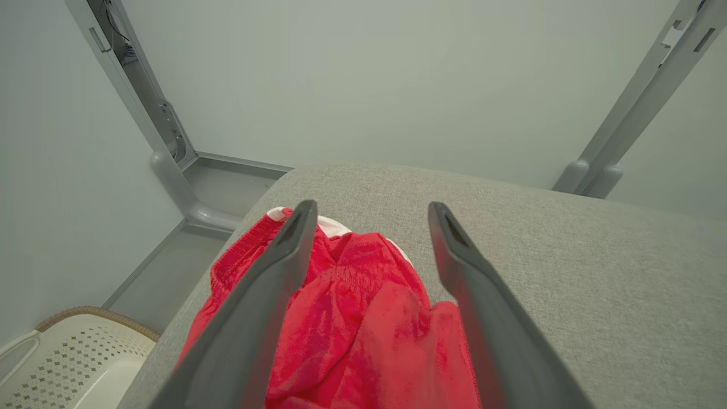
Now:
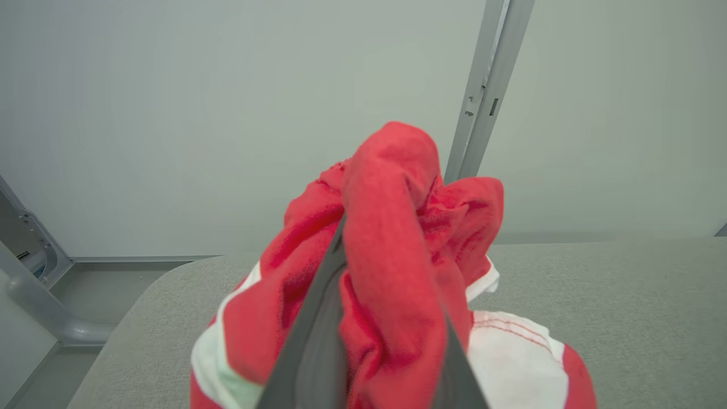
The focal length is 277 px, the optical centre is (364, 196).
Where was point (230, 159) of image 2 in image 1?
[359, 68]
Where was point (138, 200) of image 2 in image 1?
[263, 104]
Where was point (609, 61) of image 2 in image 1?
out of view
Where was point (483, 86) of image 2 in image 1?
[698, 7]
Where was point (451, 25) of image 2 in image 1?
out of view
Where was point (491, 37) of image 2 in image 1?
out of view
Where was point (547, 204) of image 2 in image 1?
[722, 185]
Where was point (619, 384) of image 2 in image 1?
out of view
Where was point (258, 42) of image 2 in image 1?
out of view
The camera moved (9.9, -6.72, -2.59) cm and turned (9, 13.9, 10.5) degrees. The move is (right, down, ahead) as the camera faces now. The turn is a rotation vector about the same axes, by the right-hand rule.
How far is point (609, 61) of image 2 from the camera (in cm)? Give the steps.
In image 1: out of view, so can't triangulate
Estimated depth ≈ 49.8 cm
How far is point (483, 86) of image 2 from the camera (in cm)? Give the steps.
In image 1: (698, 7)
Lens distortion: too large to triangulate
Estimated depth ≈ 51.6 cm
